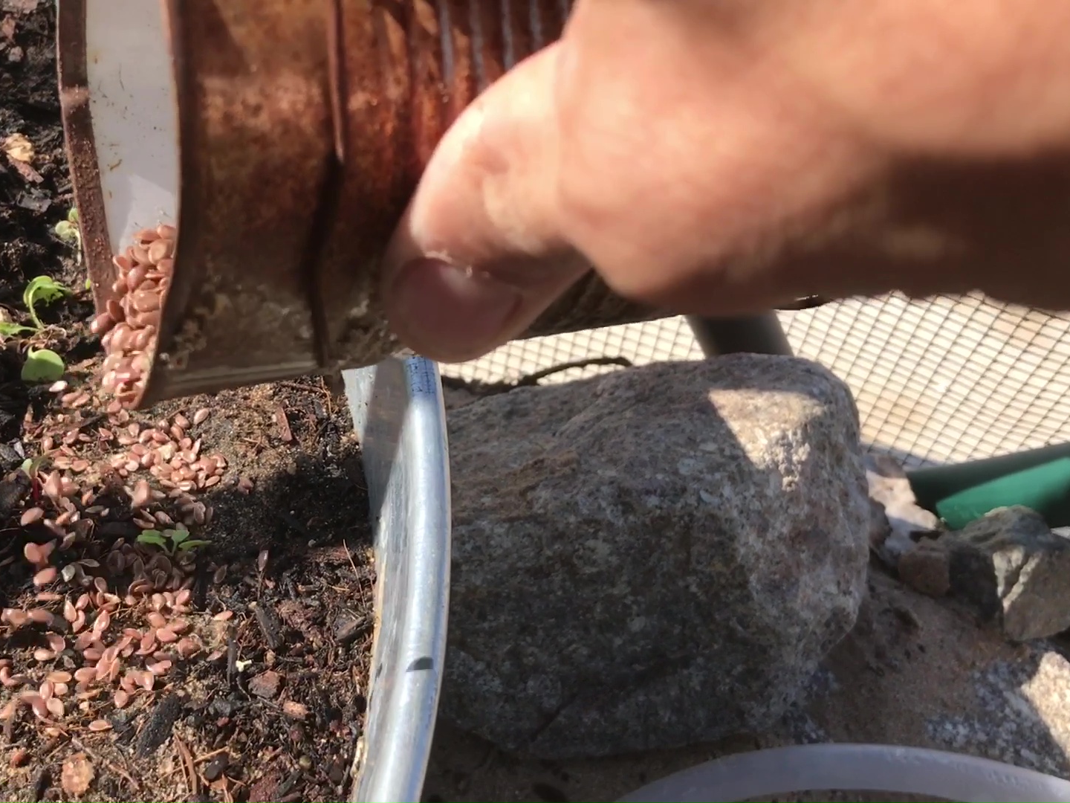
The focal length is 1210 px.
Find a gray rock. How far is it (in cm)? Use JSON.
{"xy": [652, 552], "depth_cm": 29.0}
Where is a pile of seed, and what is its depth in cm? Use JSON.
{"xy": [84, 582], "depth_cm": 25.4}
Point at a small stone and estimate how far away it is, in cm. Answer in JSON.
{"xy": [1017, 572], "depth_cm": 36.6}
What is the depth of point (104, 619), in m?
0.248
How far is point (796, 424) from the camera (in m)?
0.307
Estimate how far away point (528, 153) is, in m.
0.135
